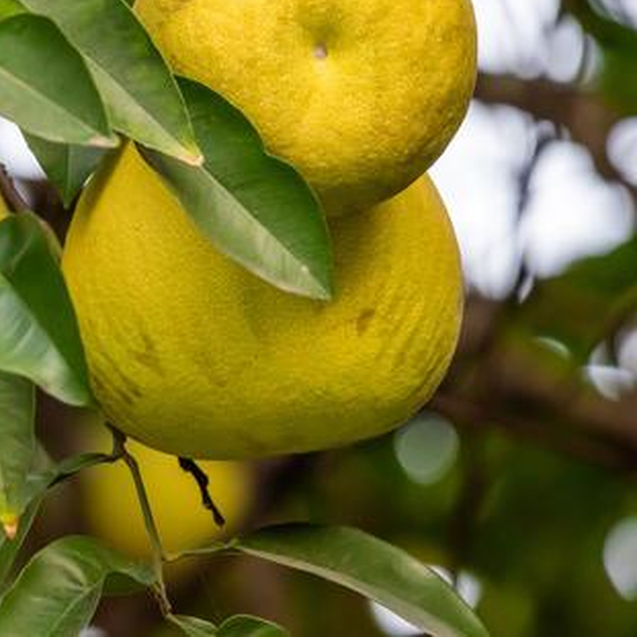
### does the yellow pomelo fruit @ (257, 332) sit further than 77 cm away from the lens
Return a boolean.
true

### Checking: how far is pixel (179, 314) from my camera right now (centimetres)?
It's 126.1 cm away.

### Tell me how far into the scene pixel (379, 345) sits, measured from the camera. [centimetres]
Roughly 128.1 cm.

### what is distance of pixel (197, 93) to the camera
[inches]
47.1 in.

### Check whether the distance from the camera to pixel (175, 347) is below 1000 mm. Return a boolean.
false

